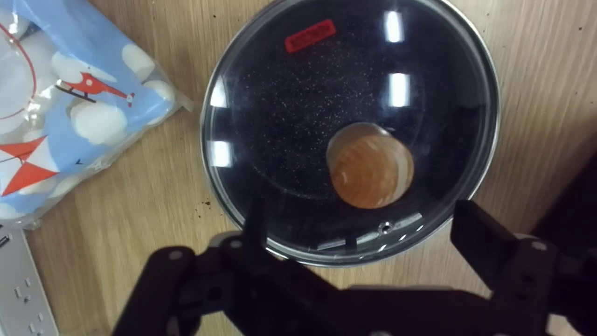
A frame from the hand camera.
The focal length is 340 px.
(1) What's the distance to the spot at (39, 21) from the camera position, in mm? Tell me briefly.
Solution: The camera is separated from the spot at (39, 21) by 182 millimetres.
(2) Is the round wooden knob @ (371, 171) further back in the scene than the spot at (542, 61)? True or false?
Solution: false
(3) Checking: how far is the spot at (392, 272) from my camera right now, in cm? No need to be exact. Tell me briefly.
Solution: The camera sees the spot at (392, 272) at a depth of 33 centimetres.
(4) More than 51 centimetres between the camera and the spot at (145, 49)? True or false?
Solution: false
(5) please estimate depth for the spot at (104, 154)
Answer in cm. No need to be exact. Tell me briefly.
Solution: Measured from the camera, the spot at (104, 154) is 23 centimetres away.
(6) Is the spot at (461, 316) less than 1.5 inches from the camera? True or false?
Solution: false
